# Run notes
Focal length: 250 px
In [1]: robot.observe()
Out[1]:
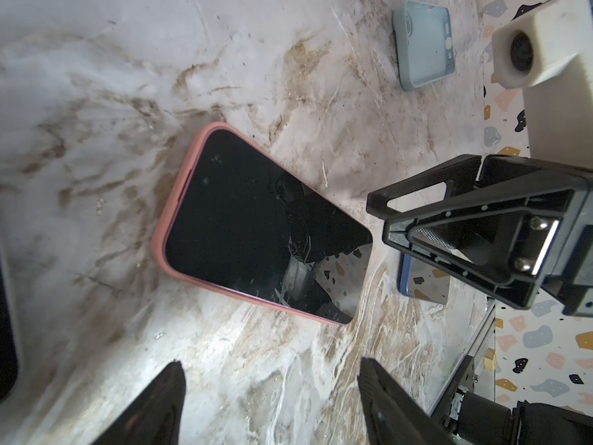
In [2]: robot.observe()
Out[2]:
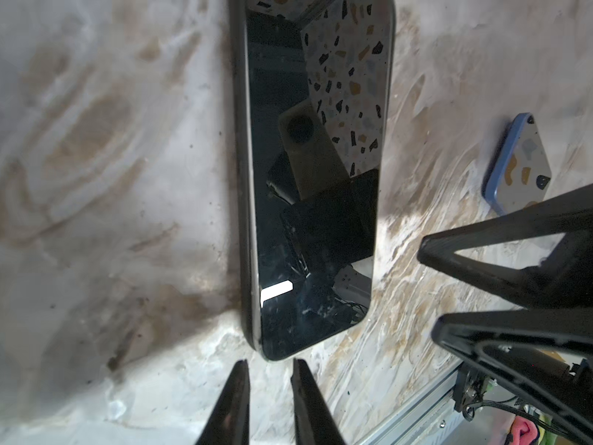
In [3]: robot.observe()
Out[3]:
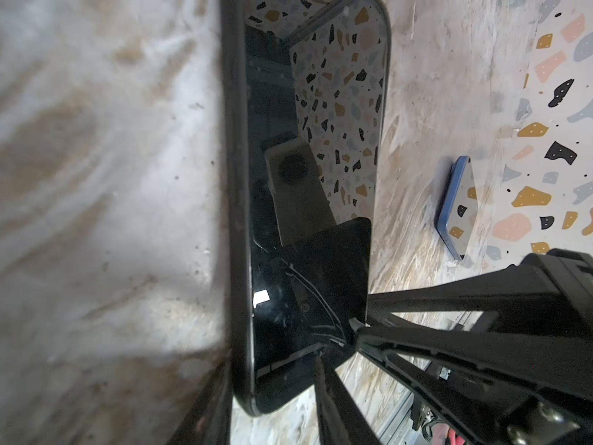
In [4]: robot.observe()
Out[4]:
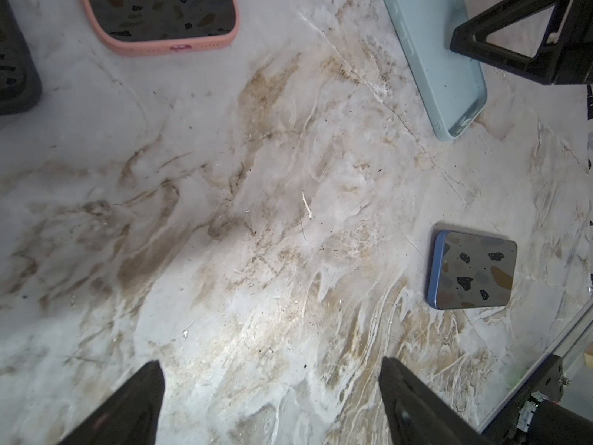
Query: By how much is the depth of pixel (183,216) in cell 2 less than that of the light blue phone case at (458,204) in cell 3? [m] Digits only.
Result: 0.174
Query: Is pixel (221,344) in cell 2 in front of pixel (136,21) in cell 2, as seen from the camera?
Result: No
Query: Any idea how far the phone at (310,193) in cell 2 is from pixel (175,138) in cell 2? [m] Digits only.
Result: 0.057
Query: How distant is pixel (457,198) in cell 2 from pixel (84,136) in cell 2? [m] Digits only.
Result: 0.238
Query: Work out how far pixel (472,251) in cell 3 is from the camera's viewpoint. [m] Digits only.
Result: 0.428
